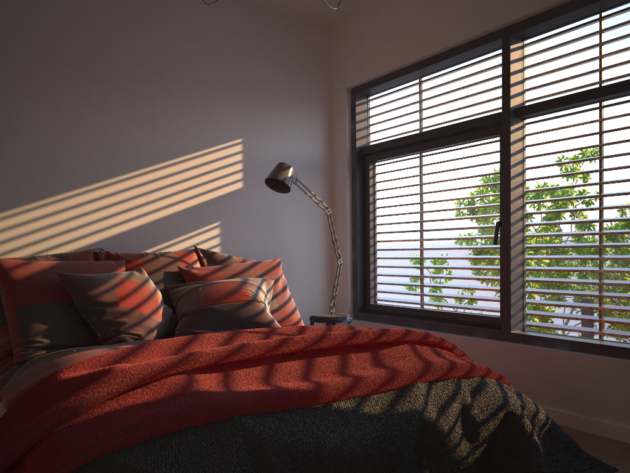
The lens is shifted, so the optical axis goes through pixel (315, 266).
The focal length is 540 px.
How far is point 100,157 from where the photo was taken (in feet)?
11.8

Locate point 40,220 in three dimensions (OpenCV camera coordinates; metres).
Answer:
(-1.71, -0.29, 3.40)

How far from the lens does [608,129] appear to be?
9.78 feet

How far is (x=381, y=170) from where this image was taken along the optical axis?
14.7ft

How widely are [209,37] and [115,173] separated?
4.14ft

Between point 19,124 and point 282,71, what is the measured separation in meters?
2.00

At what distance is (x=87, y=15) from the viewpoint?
3.54m

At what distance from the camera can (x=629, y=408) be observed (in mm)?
2759

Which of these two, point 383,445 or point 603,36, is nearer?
point 383,445

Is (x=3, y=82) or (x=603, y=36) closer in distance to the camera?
(x=603, y=36)

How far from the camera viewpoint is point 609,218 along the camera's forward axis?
9.80 ft

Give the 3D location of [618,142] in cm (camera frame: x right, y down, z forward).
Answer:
(164, -67, 294)

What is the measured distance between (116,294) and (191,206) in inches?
48.9

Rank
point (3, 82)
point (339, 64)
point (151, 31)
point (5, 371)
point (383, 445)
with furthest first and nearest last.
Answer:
point (339, 64) > point (151, 31) > point (3, 82) > point (5, 371) > point (383, 445)

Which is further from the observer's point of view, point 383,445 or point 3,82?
point 3,82

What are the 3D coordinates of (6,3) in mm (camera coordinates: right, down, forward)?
(-1855, -1580, 3275)

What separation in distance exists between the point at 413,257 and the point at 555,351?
4.54 ft

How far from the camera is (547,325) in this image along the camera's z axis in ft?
10.8

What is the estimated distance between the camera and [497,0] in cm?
333

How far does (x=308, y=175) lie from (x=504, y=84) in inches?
69.0

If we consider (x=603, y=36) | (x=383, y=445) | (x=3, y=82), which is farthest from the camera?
(x=3, y=82)

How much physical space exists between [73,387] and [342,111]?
11.1 ft

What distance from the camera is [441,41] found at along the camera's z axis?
12.1ft
